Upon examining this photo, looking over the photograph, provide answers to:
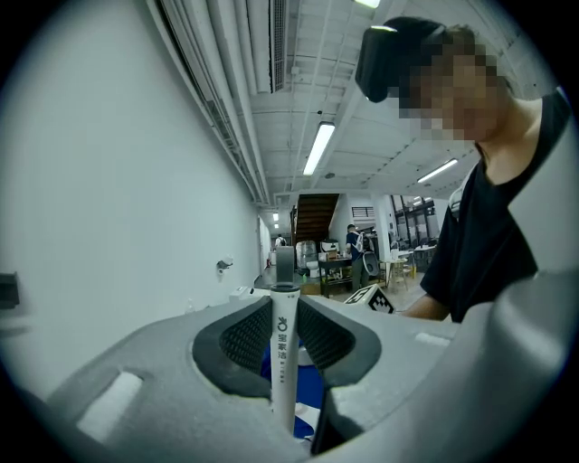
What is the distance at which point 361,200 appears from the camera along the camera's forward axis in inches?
153.63

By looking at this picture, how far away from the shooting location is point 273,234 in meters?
4.636

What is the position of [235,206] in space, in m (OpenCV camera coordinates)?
(-0.920, -0.409, 2.406)

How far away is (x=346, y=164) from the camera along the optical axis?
8.888 ft

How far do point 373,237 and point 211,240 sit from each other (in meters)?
4.200

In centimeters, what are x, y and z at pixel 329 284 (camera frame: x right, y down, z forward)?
(103.1, 130.9, 299.3)

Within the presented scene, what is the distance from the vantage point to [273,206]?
165.14 inches

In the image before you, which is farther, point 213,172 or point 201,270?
point 213,172

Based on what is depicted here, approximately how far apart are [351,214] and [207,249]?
3.713 meters

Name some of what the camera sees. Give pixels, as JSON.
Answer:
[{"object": "toilet brush handle", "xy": [282, 362]}]

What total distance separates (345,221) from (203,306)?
13.073 ft

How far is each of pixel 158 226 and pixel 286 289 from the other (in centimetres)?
101.6

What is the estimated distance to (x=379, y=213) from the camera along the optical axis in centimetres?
349.0

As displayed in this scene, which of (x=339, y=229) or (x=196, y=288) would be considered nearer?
(x=196, y=288)

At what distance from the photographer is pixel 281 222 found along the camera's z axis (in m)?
4.618

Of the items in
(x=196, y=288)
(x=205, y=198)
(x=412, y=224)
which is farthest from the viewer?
(x=412, y=224)

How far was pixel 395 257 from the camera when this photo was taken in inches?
116.53

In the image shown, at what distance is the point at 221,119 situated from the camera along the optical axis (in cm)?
134.2
